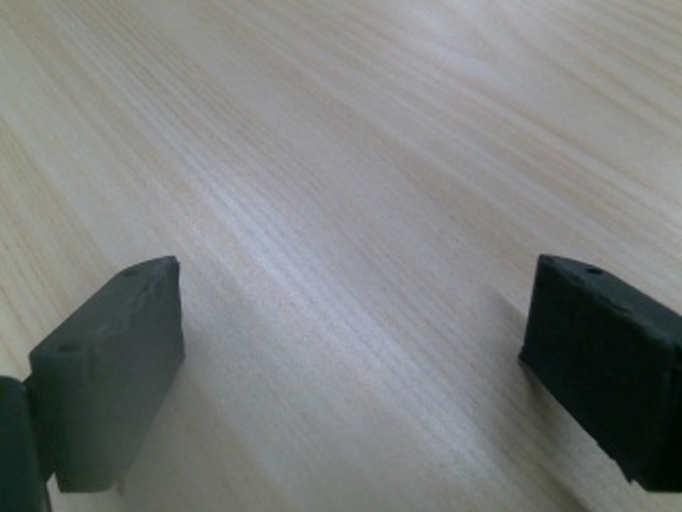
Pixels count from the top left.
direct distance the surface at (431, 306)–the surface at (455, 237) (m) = 0.02
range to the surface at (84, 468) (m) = 0.06
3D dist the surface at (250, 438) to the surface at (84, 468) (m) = 0.04
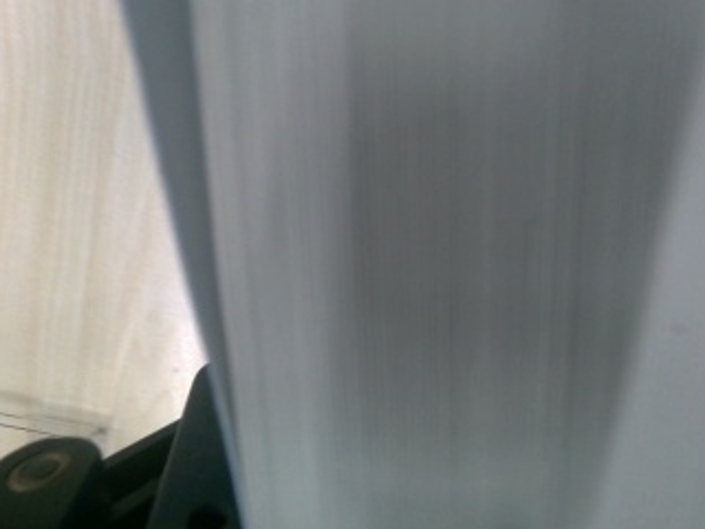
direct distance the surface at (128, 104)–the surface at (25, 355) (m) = 0.16
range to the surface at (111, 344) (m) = 0.28
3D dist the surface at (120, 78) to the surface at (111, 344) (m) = 0.15
